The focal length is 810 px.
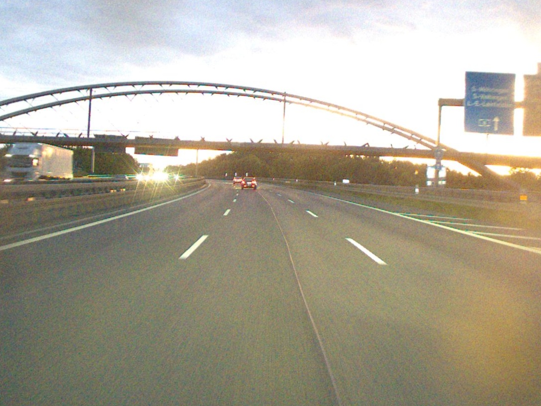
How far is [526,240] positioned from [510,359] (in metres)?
14.5

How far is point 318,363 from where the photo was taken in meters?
6.82

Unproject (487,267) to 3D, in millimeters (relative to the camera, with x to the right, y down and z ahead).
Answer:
(3843, 1080, 14182)

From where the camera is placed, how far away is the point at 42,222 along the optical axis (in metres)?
26.3

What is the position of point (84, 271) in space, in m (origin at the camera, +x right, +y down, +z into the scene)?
(-3.05, 1.06, 13.32)

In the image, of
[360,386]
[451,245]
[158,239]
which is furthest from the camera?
[158,239]

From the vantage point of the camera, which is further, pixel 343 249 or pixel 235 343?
pixel 343 249

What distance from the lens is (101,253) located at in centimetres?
1627

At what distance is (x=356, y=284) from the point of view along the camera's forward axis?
1180 centimetres

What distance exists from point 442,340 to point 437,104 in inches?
2283

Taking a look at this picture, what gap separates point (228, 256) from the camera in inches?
619

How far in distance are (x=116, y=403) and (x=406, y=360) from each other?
2.51 m

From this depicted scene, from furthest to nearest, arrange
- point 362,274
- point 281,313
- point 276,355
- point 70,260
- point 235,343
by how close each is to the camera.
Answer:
point 70,260, point 362,274, point 281,313, point 235,343, point 276,355

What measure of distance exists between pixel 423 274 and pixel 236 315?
15.7ft

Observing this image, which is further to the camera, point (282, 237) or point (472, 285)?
point (282, 237)

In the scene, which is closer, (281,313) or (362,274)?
(281,313)

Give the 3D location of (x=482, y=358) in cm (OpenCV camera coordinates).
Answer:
(183, 128, 696)

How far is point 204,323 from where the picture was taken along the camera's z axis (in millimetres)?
8582

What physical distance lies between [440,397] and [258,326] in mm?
3037

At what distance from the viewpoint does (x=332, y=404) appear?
5.65 m

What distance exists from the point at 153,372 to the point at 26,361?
1.15 m

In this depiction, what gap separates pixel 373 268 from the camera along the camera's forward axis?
1403cm

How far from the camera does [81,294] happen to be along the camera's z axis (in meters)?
10.7
